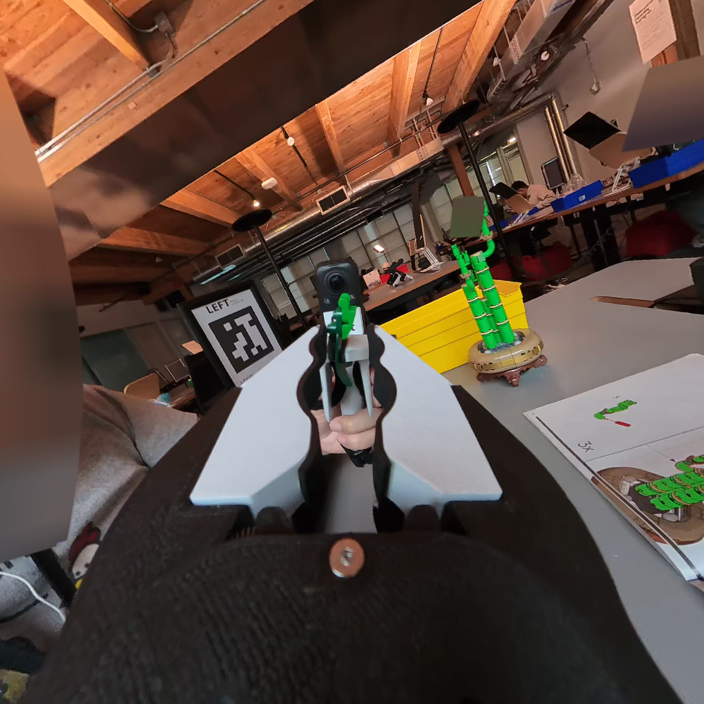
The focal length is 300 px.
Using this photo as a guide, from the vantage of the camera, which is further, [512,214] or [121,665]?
[512,214]

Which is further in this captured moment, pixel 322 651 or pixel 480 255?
pixel 480 255

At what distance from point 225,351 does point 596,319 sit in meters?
0.805

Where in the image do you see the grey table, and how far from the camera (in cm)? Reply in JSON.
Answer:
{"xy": [590, 335], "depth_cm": 45.0}

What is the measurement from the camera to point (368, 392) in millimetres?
203

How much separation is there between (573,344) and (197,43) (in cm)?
357.7

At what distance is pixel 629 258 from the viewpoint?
2830 millimetres

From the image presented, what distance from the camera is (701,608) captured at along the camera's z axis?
150mm

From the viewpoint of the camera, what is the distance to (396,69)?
13.909 ft

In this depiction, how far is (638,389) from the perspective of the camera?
0.305 metres

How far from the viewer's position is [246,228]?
299.2cm

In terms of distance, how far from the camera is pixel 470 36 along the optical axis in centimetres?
444.7

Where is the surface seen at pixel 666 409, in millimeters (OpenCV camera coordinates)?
(285, 52, 267)

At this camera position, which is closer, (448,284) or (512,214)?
(448,284)

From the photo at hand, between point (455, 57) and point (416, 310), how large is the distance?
20.896 ft

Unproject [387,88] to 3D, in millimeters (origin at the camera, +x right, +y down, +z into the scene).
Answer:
(561, -4224, 4736)

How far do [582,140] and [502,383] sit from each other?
100.57 inches

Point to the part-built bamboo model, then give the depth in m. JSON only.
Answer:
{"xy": [491, 316], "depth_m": 0.431}

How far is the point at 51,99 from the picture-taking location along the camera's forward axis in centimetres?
258.1
